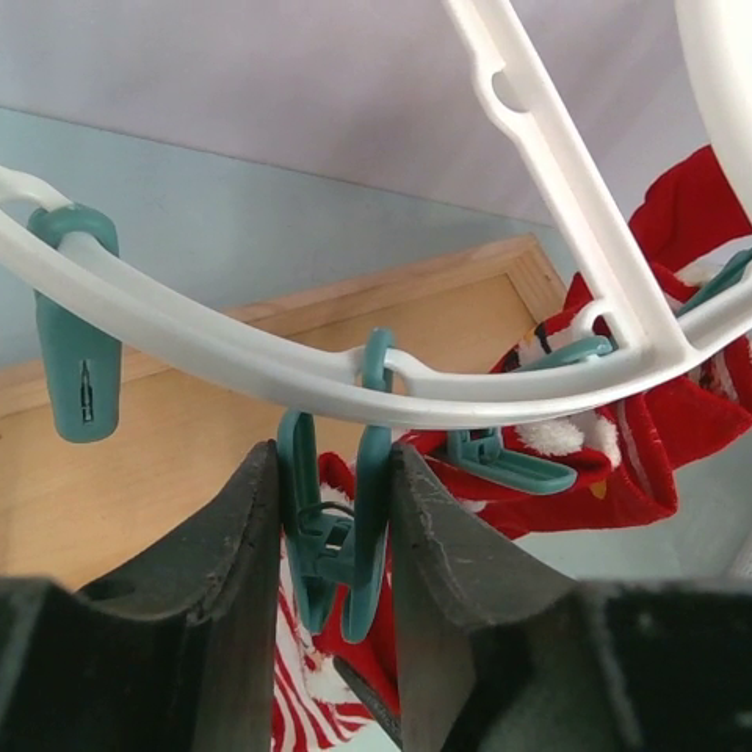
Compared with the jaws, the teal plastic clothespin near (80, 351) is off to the left.
